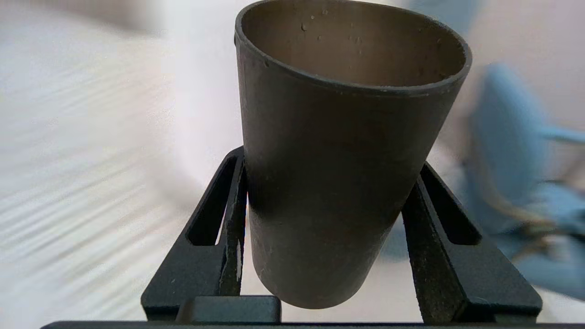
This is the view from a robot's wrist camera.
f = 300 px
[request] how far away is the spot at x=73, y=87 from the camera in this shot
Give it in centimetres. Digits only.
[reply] 50.0
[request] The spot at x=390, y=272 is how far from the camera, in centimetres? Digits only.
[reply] 27.9
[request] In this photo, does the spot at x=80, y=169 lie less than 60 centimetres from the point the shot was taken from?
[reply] yes
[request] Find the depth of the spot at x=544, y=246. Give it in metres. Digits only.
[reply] 0.713
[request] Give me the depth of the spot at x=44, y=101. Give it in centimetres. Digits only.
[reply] 45.1
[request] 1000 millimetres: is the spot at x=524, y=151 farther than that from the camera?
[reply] no
